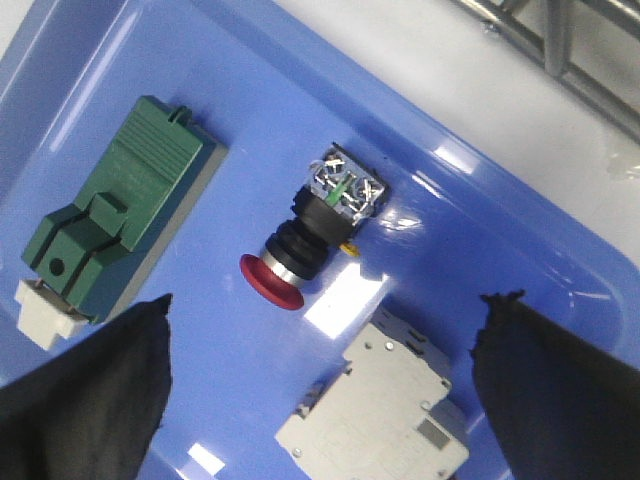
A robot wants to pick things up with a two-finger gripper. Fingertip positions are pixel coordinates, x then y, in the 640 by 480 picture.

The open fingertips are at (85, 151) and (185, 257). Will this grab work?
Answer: Yes

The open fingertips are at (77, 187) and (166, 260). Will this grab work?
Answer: Yes

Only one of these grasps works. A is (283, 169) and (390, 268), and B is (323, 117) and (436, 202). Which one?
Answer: A

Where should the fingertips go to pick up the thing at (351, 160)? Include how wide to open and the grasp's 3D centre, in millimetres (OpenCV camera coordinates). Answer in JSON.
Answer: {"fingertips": [[279, 194], [376, 271]], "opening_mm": 64, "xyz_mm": [3, 7, 250]}

